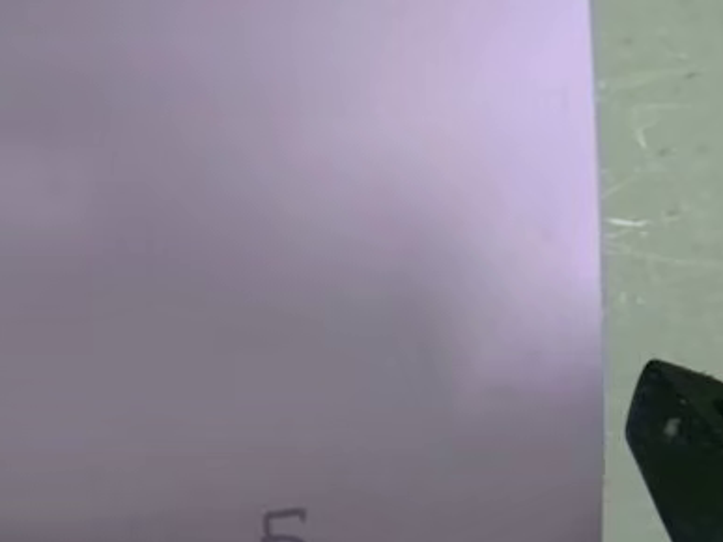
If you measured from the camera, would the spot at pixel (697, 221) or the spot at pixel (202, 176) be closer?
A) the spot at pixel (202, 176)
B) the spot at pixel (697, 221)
A
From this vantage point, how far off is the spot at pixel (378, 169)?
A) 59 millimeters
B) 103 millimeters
B
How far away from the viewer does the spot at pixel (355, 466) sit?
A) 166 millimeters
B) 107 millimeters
B
